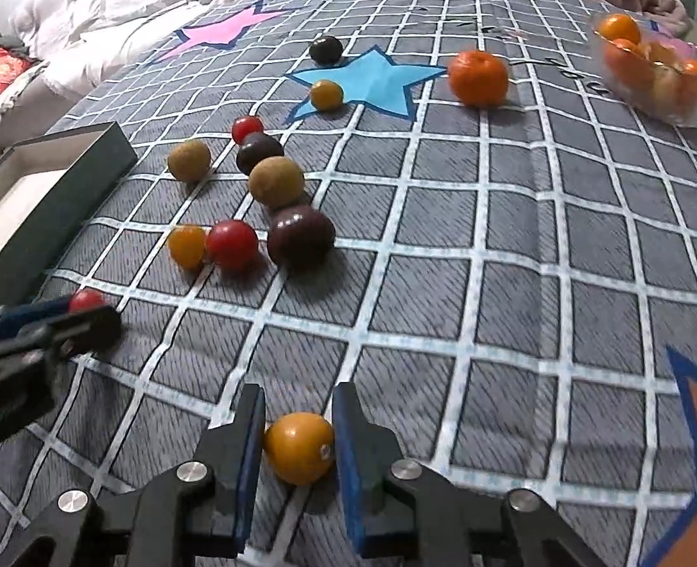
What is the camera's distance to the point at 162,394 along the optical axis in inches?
5.50

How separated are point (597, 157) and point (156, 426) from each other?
0.257 m

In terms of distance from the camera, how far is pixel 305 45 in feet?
1.091

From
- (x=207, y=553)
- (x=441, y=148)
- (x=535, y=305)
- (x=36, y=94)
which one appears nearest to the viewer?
(x=207, y=553)

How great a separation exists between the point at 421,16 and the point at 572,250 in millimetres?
337

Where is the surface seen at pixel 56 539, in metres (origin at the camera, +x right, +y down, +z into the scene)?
(-0.047, 0.043, 0.042)

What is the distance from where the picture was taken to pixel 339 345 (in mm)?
143

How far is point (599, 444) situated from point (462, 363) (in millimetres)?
59

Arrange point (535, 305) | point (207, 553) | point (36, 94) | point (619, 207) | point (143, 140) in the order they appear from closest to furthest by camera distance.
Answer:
1. point (207, 553)
2. point (535, 305)
3. point (619, 207)
4. point (143, 140)
5. point (36, 94)

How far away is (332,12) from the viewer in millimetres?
399

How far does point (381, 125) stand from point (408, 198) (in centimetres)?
6.9

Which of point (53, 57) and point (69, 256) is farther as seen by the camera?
point (53, 57)

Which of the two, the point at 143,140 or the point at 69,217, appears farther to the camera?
the point at 143,140

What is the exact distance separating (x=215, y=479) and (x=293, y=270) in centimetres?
10.6

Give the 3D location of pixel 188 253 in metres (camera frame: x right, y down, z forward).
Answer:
(-0.073, -0.014, 0.171)

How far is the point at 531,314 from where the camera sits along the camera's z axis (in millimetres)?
137

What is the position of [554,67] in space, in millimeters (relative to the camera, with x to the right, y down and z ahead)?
(172, -172, 252)

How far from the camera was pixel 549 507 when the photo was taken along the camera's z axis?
0.061 m

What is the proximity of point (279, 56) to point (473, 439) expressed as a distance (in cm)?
35.2

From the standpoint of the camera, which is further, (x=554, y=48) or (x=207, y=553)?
(x=554, y=48)

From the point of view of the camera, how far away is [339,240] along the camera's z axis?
174 mm

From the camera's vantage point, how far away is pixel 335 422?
0.341ft

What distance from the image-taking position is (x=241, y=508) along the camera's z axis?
0.066 metres
